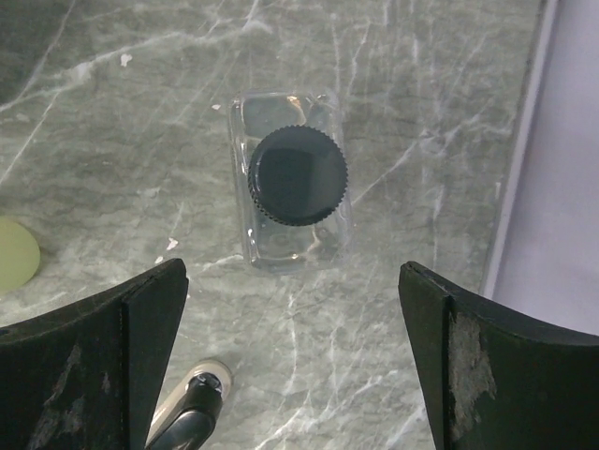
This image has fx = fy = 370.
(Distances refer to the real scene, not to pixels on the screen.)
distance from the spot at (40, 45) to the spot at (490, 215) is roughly 39.7 centimeters
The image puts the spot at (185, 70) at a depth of 29.1 centimeters.
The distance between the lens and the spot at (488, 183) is 33.9 centimeters.
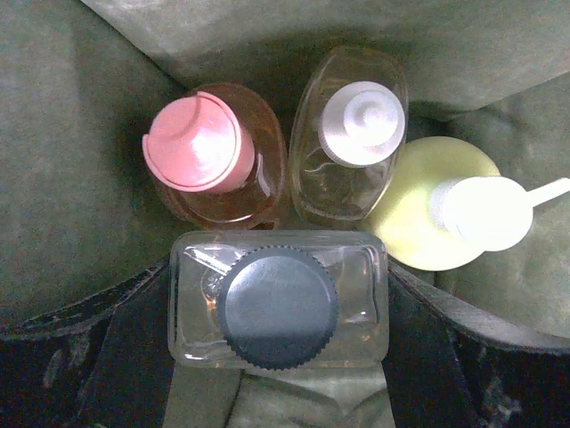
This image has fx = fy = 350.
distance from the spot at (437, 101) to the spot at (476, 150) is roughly 4.2 centimeters
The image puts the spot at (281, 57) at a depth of 15.2 centimeters.
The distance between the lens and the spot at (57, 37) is 8.5 centimeters.
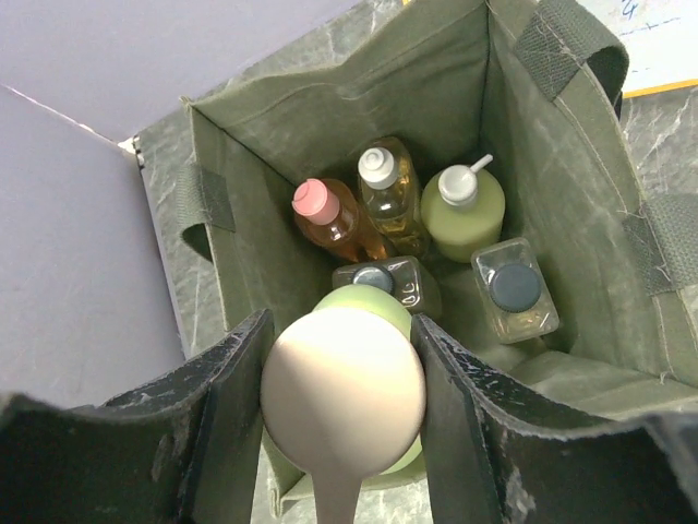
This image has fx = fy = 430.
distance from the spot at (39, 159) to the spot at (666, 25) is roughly 71.4 centimeters
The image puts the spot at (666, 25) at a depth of 41.5 centimeters.
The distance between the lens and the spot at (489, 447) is 6.2 centimeters.
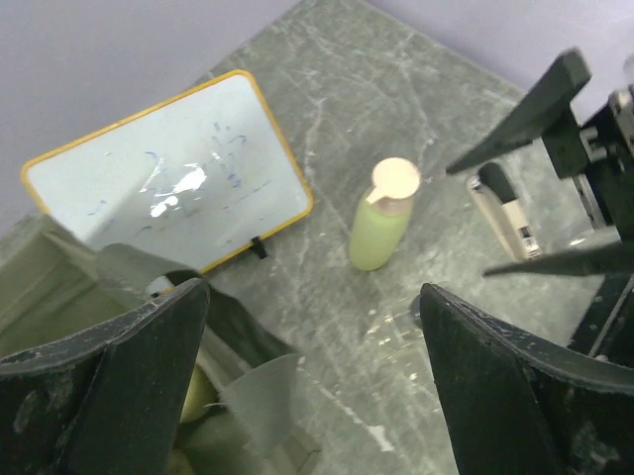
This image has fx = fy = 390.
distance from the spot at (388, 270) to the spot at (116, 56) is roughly 48.4 centimeters
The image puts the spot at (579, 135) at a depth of 25.4 centimeters.
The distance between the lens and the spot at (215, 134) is 50.0 centimeters.
